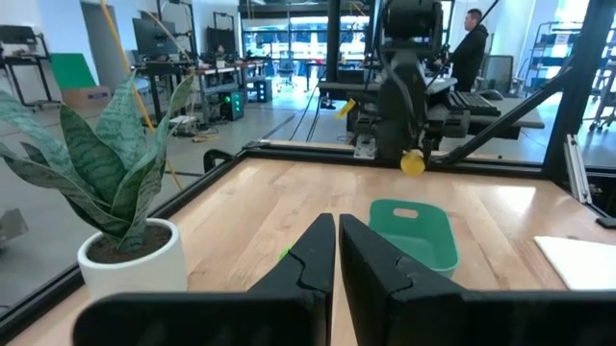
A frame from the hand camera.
> How much more distant from the viewpoint is the tupperware at (414, 235) than the spot at pixel (174, 110)? Roughly is fine.
156 mm
> How much more distant from the viewpoint is the spot at pixel (249, 57) than the spot at pixel (151, 192)? Roughly is fine.
4406 mm
> How much more distant from the viewpoint is the spot at pixel (204, 45) than the spot at pixel (100, 245)? Roughly is fine.
4170 mm
> How much more distant from the viewpoint is the spot at pixel (527, 53) than the spot at pixel (397, 208)? Roughly is fine.
3623 mm
> How far from the spot at pixel (100, 245) is the tupperware at (414, 235)? Roughly is fine.
397 mm
